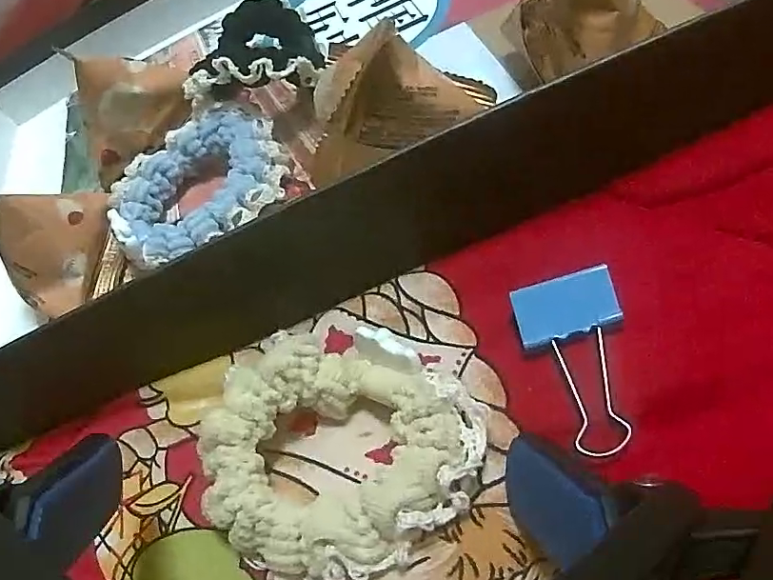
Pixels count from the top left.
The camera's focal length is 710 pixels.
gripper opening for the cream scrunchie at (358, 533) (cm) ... 6.0
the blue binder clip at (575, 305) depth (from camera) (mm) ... 159
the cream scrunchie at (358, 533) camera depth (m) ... 0.143
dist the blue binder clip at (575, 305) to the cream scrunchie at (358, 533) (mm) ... 72
